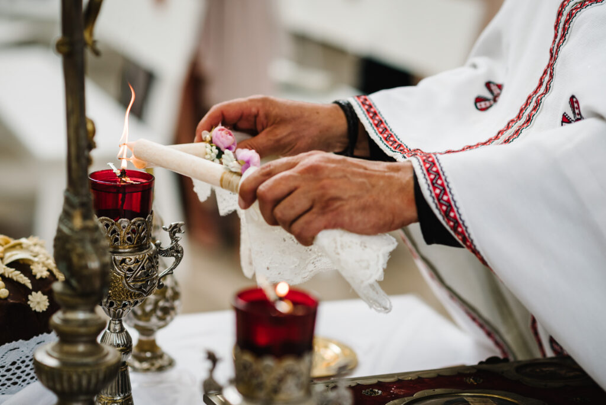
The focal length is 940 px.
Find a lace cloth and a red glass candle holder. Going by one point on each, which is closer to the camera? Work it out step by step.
Lace cloth: at (302, 259), depth ≈ 104.0 cm
Red glass candle holder: at (274, 323), depth ≈ 76.8 cm
Depths: 76.8 < 104.0
Closer: red glass candle holder
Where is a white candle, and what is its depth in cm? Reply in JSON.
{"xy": [183, 162], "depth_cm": 98.0}
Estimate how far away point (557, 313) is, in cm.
99.8
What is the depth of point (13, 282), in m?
1.011
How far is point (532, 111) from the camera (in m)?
1.192
